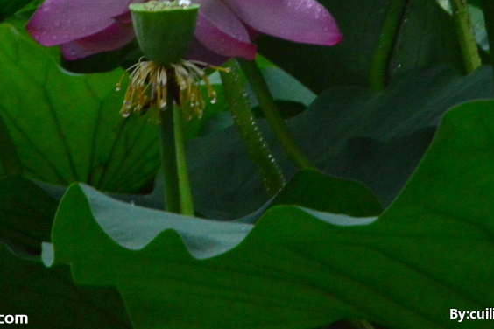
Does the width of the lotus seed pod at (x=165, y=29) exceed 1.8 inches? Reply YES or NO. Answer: NO
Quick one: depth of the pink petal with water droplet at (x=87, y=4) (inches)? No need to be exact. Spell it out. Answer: Thirty-four inches
